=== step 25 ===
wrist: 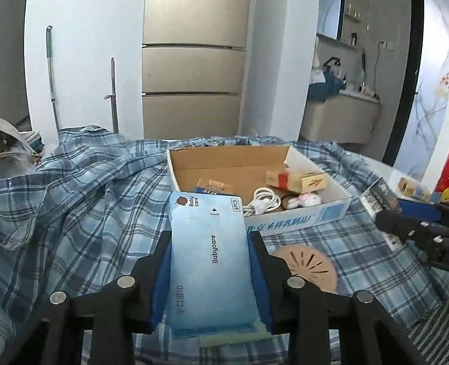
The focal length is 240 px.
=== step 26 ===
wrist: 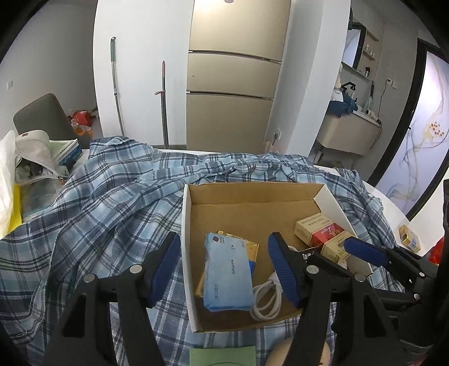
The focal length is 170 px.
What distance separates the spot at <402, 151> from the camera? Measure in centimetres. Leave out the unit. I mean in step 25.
163.4

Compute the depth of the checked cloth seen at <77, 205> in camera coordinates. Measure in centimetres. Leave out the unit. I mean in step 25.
26.4

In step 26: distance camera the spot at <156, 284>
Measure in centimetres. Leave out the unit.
6.8

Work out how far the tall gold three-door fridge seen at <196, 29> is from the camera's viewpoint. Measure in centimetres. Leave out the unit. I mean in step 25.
95.6

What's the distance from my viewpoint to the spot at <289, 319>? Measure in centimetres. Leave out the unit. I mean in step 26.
15.1

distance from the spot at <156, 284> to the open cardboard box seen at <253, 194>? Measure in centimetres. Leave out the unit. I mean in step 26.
21.5

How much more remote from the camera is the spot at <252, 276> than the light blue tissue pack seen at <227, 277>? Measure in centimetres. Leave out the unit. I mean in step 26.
5.0

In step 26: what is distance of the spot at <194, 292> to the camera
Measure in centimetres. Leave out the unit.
15.1

